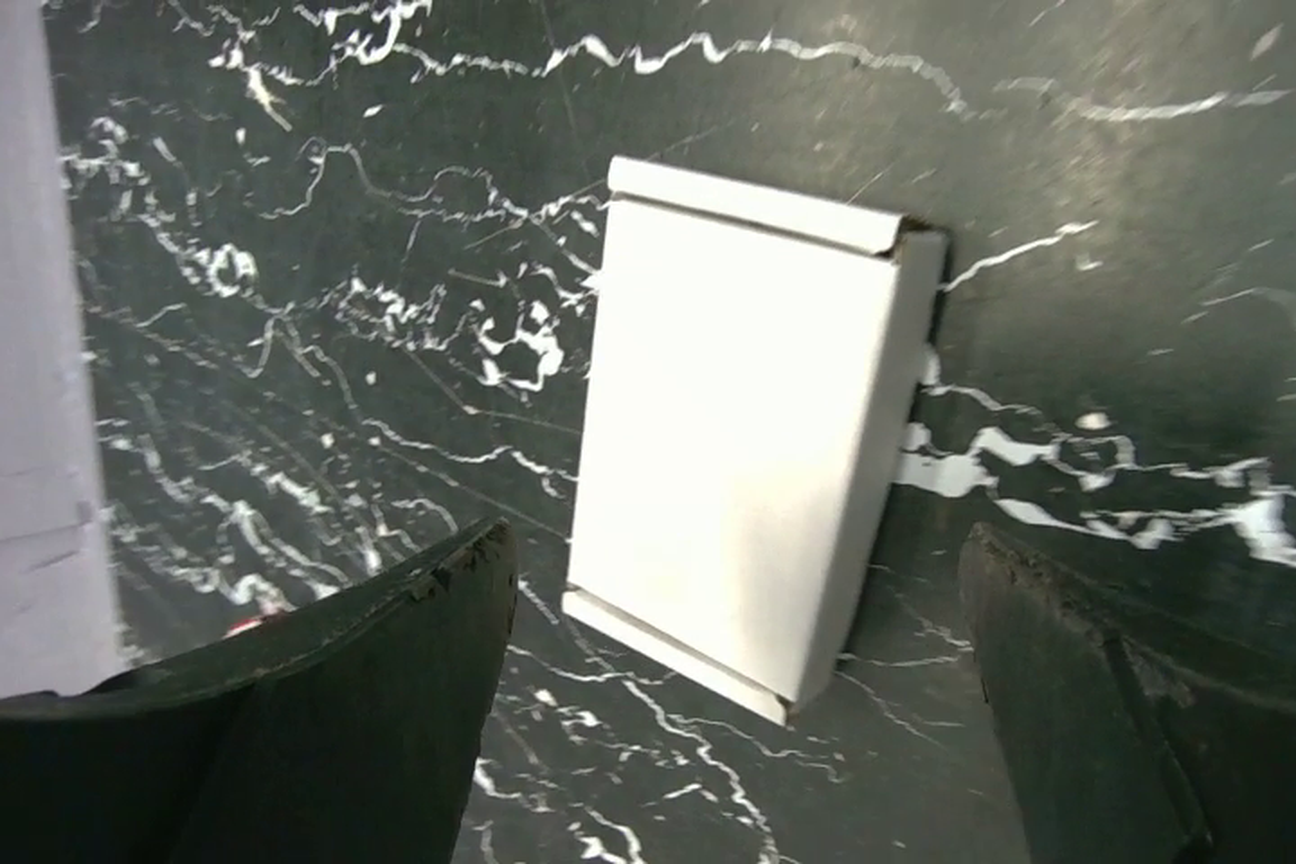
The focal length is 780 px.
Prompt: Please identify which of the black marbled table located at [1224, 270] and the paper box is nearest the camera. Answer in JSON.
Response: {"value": "black marbled table"}

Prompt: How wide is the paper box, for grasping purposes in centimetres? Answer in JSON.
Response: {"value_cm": 8.4}

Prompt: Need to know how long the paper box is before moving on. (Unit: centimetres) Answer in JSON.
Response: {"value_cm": 12.9}

